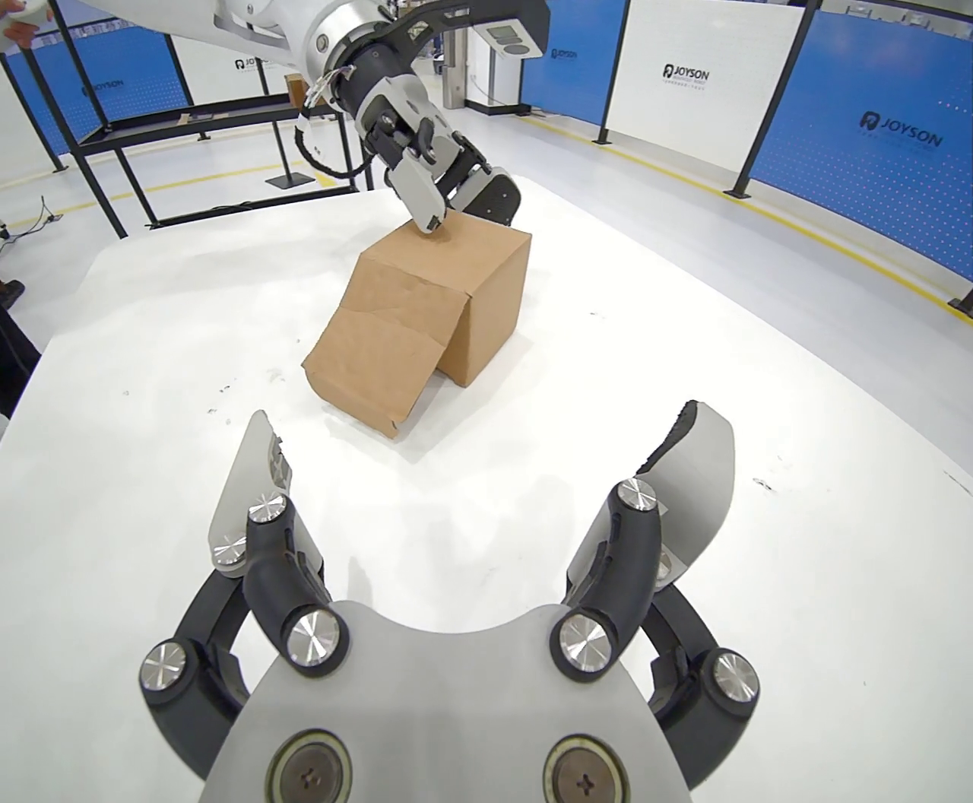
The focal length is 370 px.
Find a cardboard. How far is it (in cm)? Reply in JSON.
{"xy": [427, 302], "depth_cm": 20.8}
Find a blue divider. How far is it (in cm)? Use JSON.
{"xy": [568, 82], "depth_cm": 300.5}
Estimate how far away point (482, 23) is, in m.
0.223
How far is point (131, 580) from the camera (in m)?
0.176
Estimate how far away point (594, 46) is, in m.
2.665
